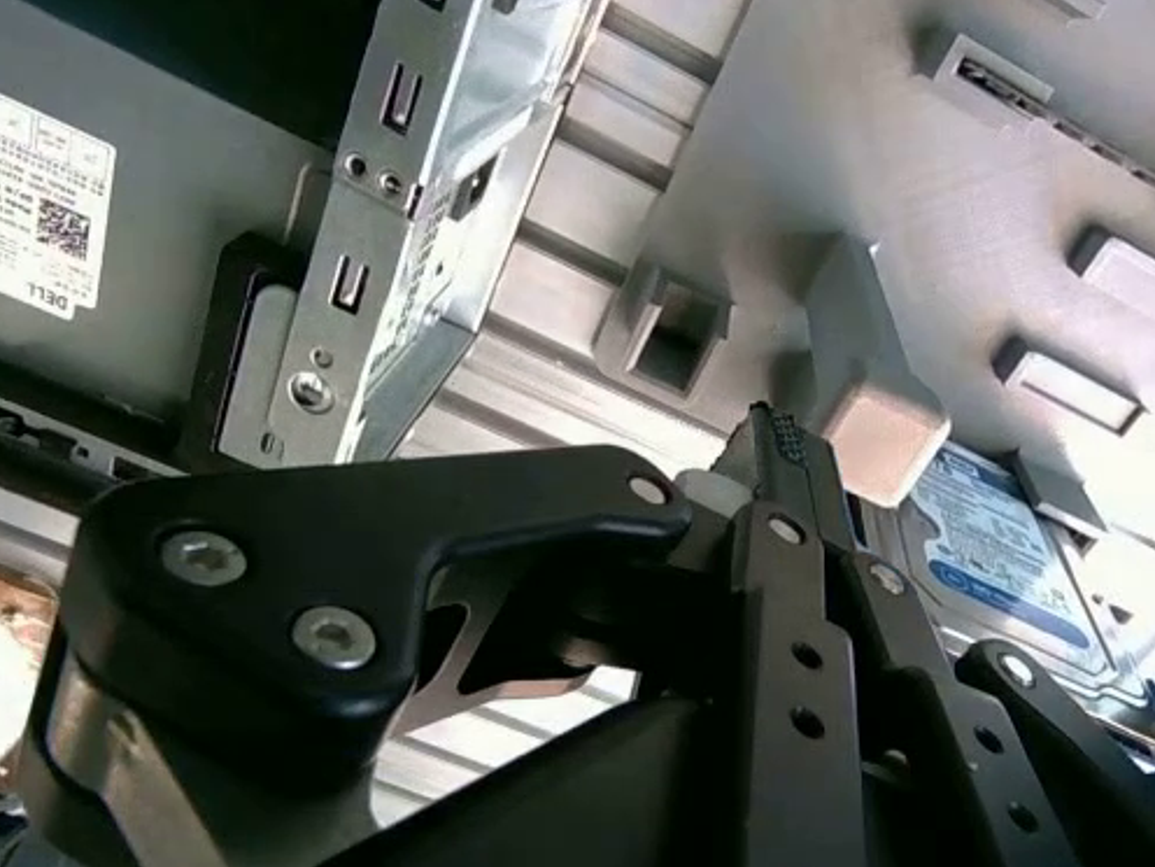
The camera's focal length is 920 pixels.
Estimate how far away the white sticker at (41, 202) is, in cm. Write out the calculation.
True span ~ 4.1 cm
Edge pixels: (41, 115), (41, 308)
Apparent span = 308 - 115 = 193 px
Depth = focal length * true span / apparent span = 920 * 4.1 / 193 = 19.5 cm
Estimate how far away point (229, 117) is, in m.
0.18
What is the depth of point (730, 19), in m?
0.30
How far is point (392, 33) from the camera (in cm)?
15.7
